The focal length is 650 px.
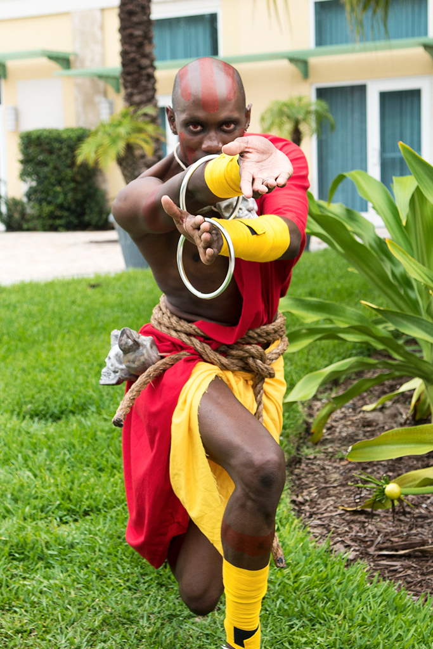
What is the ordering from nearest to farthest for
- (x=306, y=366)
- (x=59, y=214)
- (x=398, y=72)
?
(x=306, y=366), (x=398, y=72), (x=59, y=214)

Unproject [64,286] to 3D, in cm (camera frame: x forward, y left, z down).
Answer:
(673, 158, -40)

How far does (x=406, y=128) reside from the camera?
41.3 feet

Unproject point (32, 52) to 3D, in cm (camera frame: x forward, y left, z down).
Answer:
(1431, 408, -604)

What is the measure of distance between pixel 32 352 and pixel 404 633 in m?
3.21

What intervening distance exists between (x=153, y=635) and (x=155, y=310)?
1054 millimetres

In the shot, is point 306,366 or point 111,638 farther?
point 306,366

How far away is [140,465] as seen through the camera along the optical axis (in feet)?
6.82

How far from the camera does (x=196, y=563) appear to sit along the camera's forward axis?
6.84 ft

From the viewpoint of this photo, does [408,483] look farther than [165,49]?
No

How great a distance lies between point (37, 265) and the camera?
386 inches

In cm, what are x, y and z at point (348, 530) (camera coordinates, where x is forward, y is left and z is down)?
(273, -56, 87)

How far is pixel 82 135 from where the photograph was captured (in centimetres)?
1470

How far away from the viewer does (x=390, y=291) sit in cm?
320

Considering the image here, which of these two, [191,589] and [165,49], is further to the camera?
[165,49]

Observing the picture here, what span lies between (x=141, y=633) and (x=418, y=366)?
170cm

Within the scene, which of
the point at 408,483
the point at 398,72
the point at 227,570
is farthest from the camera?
the point at 398,72

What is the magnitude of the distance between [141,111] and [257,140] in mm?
7185

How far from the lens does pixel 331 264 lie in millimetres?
7230

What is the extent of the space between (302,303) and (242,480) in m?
1.74

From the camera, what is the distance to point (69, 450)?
318cm

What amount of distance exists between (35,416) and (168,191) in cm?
231

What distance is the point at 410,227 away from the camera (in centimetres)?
316
